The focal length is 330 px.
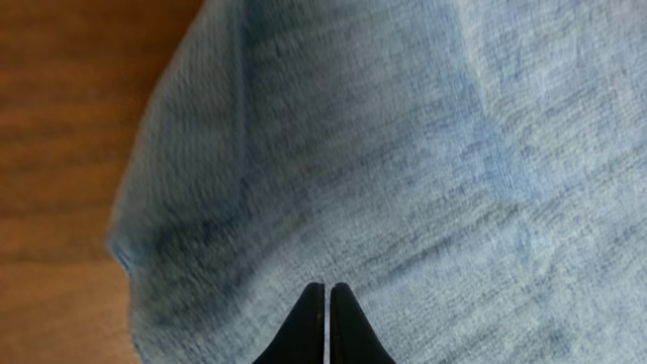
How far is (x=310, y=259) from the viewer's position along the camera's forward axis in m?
0.127

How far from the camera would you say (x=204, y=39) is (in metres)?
0.107

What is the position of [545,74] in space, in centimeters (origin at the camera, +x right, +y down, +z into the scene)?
(9.6, -4.8, 14.3)

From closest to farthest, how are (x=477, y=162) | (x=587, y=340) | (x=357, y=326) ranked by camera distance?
(x=357, y=326) → (x=477, y=162) → (x=587, y=340)

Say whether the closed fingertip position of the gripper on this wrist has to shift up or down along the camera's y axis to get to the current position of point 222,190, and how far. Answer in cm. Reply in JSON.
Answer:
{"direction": "up", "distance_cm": 3.1}

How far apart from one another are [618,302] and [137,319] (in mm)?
223

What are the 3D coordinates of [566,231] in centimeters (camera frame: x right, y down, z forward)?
(11.4, 2.3, 15.4)

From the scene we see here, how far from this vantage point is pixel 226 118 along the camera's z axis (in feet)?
0.371

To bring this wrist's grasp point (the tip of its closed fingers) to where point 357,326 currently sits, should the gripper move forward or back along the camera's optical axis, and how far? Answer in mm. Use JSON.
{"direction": "back", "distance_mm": 28}

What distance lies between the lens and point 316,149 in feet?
0.403

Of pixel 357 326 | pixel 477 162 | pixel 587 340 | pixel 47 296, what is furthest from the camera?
pixel 587 340

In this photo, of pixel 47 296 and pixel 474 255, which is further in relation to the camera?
pixel 474 255

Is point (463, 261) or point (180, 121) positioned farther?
point (463, 261)

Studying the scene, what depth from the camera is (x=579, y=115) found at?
149mm

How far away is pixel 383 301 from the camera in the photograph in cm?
13.5

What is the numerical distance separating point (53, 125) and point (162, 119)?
32 mm

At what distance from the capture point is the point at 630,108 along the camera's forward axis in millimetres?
156

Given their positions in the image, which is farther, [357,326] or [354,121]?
[354,121]

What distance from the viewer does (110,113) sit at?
105 millimetres

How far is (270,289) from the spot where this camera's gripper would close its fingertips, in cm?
3.5

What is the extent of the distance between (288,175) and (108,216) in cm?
6.2

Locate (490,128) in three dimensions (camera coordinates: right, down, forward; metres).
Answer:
(0.070, -0.023, 0.138)

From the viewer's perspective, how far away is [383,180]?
5.10 inches

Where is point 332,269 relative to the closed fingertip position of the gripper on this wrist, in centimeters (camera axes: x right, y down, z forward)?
(0.3, 0.0, 3.3)

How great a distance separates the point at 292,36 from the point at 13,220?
10.8cm

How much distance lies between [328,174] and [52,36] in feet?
0.320
